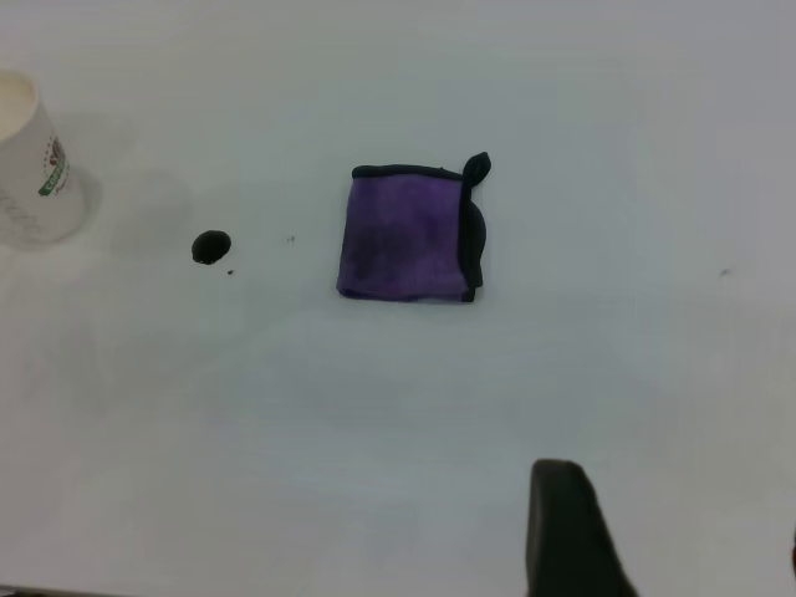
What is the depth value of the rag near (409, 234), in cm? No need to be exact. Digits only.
59
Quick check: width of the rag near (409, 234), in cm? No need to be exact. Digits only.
11
